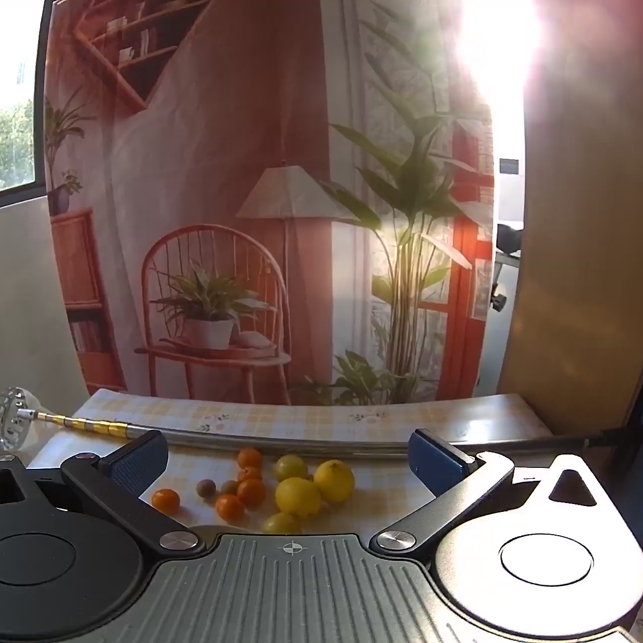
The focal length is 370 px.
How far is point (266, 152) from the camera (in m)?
0.764
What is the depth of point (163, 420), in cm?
66.8
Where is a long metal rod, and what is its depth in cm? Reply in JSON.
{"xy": [119, 429], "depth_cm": 60.0}
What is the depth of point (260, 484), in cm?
47.2
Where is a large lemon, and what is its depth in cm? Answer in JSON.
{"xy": [334, 479], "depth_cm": 45.0}
